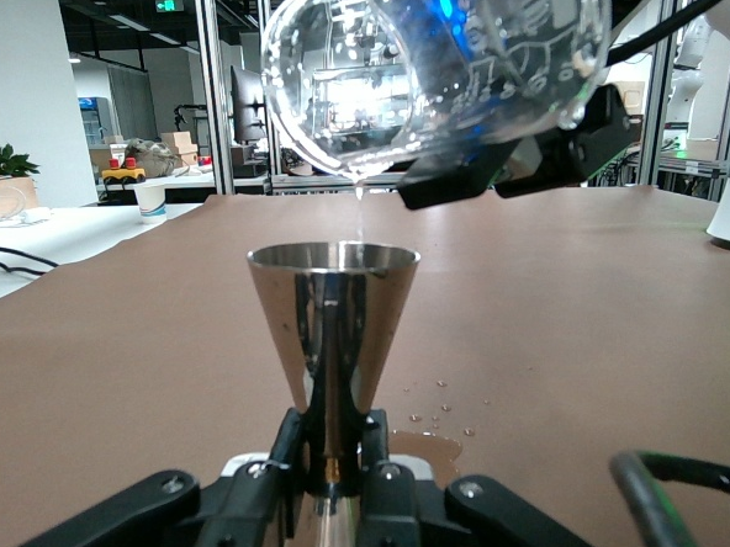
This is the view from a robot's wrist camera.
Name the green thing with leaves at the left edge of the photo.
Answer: A potted plant
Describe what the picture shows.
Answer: A robot gripper holds a shiny metal jigger over a brown tabletop while a clear container is tipped above it, pouring out a thin stream of clear liquid.
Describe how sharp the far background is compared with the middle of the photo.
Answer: Slightly softer and less detailed
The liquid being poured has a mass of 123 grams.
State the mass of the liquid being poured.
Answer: The liquid being poured has a mass of 123 grams.
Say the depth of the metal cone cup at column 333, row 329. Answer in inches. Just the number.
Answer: 4.5
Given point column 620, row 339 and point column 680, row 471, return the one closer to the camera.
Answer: point column 680, row 471
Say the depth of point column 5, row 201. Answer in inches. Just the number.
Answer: 46.2
